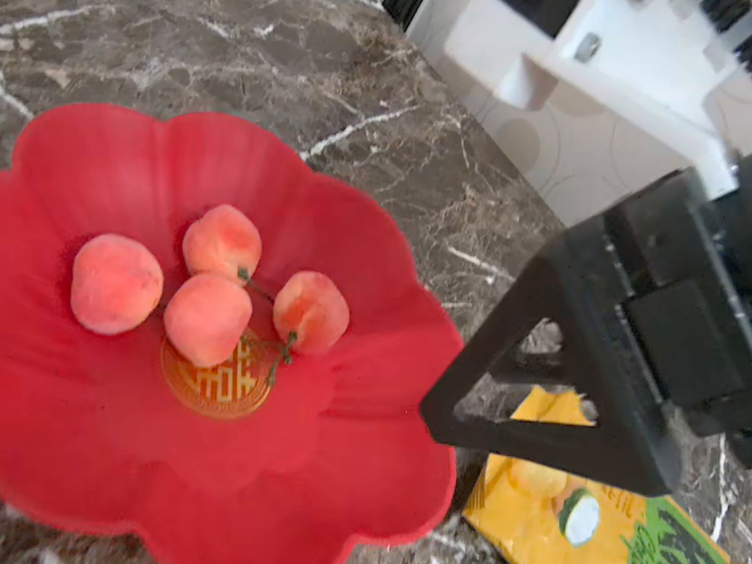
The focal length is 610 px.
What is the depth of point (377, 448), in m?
0.318
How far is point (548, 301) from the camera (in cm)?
16.0
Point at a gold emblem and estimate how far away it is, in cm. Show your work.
Location: (222, 393)
Endpoints: (167, 383), (268, 372)
Size in pixels = sqrt((268 - 167)^2 + (383 - 372)^2) = 102 px
Physical size ≈ 5.4 cm
Distance = focal length * physical size / size in pixels = 610 * 5.4 / 102 = 32.3 cm
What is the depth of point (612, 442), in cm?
16.0
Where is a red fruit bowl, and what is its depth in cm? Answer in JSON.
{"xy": [253, 480], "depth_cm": 29.8}
